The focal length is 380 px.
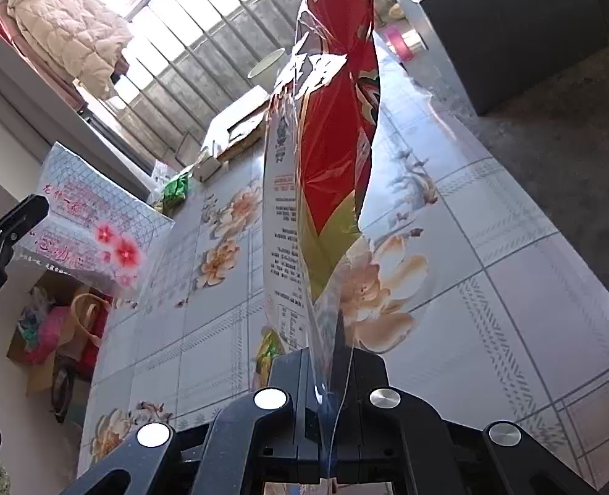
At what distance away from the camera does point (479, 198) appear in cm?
25.1

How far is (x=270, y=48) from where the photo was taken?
2.035 metres

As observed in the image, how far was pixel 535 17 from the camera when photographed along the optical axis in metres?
0.741

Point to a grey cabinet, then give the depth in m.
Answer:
[507, 4], 0.726 m

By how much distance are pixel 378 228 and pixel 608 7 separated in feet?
4.065

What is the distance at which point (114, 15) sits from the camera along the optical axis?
5.245ft

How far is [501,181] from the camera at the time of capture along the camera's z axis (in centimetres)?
25.0

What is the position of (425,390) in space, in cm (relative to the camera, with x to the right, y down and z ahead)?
(6.8, 8.3, 19.8)

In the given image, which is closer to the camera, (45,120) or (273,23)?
(45,120)

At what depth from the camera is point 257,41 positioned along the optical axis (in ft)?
6.561

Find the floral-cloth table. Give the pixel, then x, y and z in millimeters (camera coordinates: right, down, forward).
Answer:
(476, 258), at (110, 7, 226)

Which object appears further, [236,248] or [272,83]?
[272,83]

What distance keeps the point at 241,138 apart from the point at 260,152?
55 millimetres

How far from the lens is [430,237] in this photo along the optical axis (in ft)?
0.852

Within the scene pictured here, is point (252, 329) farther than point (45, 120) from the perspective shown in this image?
No

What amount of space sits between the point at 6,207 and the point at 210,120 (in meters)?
1.554

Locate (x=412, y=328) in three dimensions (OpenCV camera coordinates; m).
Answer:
(0.067, 0.051, 0.228)

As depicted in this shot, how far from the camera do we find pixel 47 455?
3.687 feet

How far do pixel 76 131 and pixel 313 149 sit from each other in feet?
4.686

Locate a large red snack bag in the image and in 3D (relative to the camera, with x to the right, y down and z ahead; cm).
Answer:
[328, 115], at (0.5, -2.9, 8.0)
